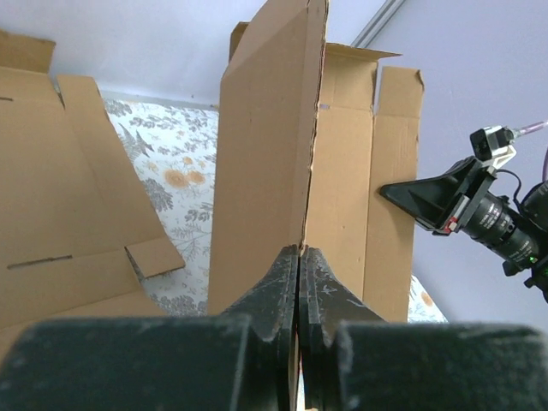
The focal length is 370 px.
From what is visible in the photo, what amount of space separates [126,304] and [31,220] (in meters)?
0.143

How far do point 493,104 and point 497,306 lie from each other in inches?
17.49

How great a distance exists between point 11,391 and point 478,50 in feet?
3.013

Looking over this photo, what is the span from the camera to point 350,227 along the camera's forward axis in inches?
17.24

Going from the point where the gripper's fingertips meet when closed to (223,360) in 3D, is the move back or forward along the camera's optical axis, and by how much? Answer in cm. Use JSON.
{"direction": "back", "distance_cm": 11.6}

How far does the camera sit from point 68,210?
18.58 inches

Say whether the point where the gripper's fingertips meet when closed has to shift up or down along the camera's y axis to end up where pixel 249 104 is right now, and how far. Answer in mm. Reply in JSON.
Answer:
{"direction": "up", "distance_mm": 82}

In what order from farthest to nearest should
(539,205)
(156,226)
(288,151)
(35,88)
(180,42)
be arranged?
(180,42) > (35,88) > (156,226) > (539,205) > (288,151)

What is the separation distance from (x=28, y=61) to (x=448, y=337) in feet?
2.246

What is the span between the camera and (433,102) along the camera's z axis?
82.3 cm

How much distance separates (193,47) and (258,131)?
0.563 meters

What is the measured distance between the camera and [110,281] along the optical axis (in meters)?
0.438

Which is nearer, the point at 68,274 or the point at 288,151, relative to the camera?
the point at 288,151

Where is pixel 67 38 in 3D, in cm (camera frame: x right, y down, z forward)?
(-30.2, -24.6, 57.1)

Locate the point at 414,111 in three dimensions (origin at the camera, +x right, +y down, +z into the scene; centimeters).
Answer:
(17.4, -11.6, 43.9)

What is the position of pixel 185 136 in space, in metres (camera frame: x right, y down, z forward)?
(-0.163, -0.128, 0.706)

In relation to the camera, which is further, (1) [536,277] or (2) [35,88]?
(2) [35,88]

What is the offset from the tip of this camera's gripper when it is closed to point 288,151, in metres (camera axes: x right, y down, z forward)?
(-0.005, -0.045, 0.020)

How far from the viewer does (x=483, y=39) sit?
0.739 meters

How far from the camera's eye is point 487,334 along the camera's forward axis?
0.031 meters

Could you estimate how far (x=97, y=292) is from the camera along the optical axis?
1.382ft

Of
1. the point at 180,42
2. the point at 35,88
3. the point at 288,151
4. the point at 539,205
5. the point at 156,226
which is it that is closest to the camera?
the point at 288,151

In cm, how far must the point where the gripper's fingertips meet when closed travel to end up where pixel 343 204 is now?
29.8

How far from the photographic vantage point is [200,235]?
574mm

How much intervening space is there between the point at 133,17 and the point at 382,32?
1.917ft

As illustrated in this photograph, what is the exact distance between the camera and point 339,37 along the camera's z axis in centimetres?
87.7

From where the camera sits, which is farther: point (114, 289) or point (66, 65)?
point (66, 65)
